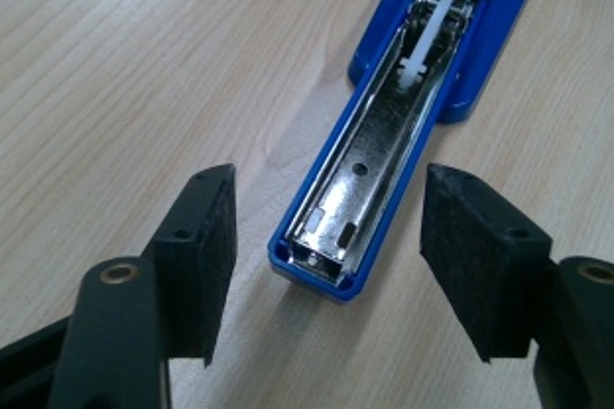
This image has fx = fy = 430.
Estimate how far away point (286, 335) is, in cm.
13.1
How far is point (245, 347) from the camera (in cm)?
13.0
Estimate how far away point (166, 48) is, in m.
0.180
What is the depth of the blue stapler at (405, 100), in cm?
16.4
